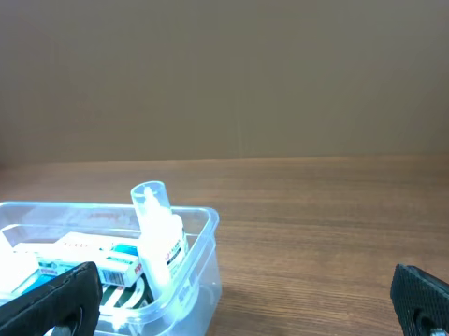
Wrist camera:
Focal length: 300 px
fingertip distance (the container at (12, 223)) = 437 mm.
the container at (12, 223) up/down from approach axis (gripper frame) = Down by 160 mm.
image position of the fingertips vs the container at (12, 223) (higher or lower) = Lower.
